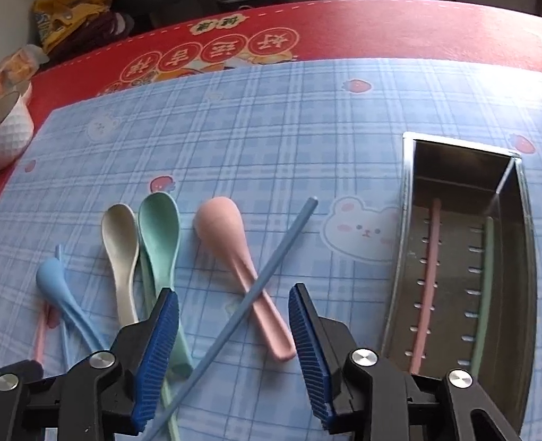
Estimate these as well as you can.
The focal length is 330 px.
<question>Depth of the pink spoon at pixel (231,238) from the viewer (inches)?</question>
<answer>Roughly 9.1 inches</answer>
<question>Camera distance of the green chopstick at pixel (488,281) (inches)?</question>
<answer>Roughly 7.4 inches</answer>
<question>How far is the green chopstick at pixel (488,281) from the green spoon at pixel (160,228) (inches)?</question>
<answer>Roughly 9.9 inches</answer>
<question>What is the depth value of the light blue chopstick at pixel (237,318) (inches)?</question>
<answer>Roughly 8.0 inches</answer>
